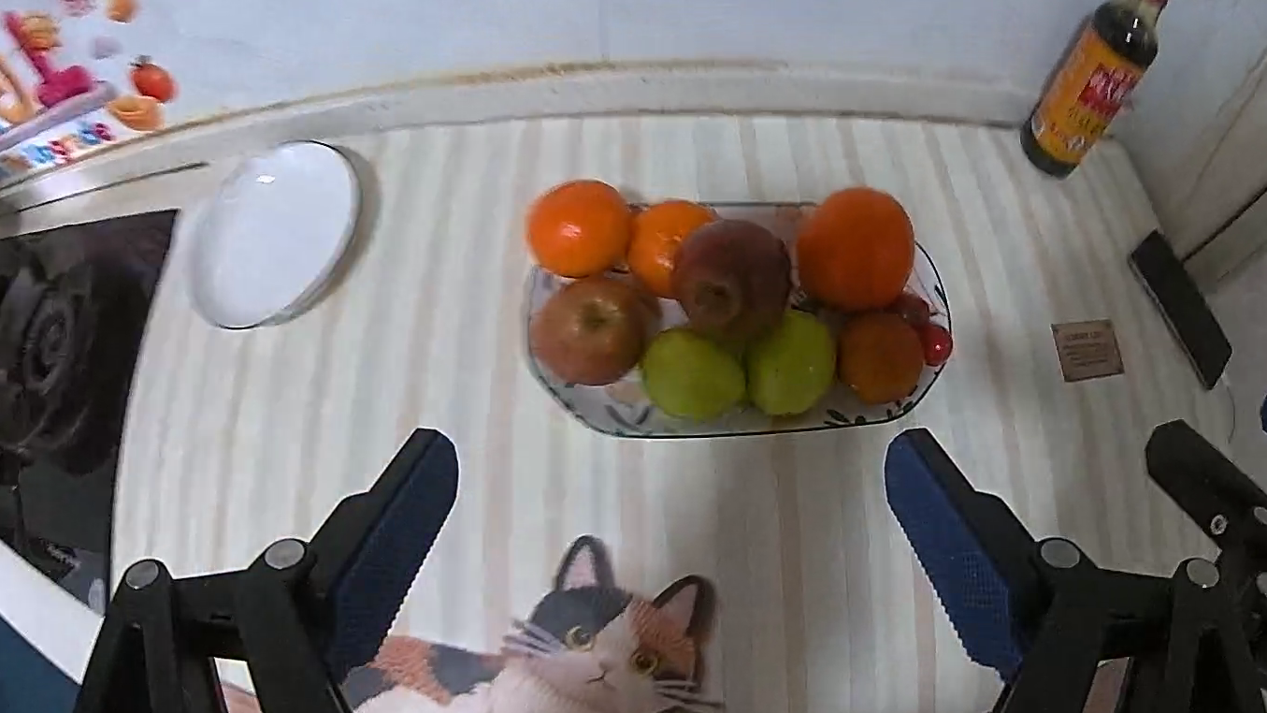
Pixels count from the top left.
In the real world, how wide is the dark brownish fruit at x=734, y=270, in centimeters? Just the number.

6.2

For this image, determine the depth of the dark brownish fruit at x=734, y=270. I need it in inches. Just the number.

11.4

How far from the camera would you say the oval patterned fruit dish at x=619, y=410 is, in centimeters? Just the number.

33.8

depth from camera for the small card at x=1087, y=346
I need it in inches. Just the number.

14.7

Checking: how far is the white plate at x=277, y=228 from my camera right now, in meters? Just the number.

0.403

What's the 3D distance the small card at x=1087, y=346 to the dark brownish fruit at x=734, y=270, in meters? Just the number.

0.322

